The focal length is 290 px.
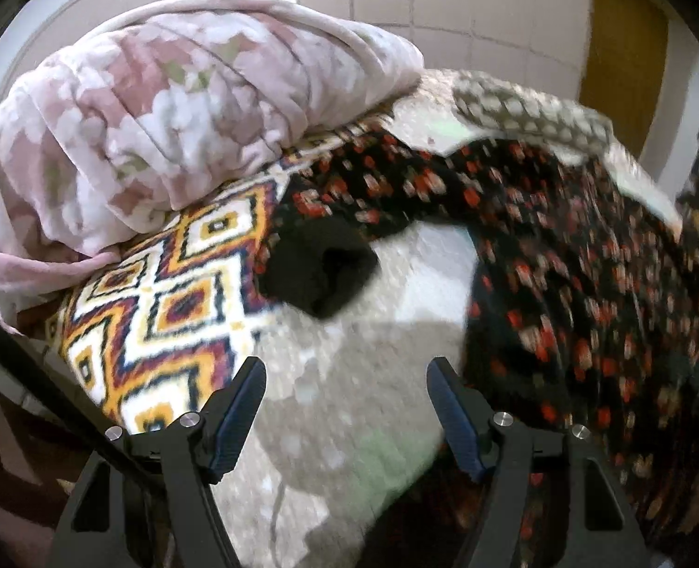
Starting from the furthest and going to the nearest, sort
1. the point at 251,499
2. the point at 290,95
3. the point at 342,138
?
the point at 342,138 > the point at 290,95 > the point at 251,499

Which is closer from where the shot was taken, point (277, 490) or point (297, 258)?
point (277, 490)

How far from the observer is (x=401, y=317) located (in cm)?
21.6

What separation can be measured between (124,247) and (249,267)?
220mm

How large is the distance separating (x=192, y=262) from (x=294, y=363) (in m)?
0.17

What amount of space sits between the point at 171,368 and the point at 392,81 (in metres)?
0.64

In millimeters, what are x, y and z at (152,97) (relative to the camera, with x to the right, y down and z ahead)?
(-219, -210, 211)

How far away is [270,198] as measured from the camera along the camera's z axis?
1.085ft

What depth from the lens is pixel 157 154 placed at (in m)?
0.24

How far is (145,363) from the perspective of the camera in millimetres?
186

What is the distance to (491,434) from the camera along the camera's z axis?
0.07m

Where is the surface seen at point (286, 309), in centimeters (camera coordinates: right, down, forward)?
(-5.1, 2.0, 22.5)

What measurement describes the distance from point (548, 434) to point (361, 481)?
0.11 m

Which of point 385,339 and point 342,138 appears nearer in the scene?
point 385,339

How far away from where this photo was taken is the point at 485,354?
159mm

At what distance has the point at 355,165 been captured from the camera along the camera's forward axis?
292 millimetres

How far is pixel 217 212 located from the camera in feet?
1.07

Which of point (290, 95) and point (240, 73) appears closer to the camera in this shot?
point (240, 73)

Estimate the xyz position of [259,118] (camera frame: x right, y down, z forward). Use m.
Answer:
(-0.122, -0.225, 0.327)

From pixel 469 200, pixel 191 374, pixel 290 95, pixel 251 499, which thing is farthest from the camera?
pixel 290 95

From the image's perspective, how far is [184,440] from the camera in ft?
0.20

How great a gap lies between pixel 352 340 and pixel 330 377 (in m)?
0.03

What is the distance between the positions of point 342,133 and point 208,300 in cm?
38.8
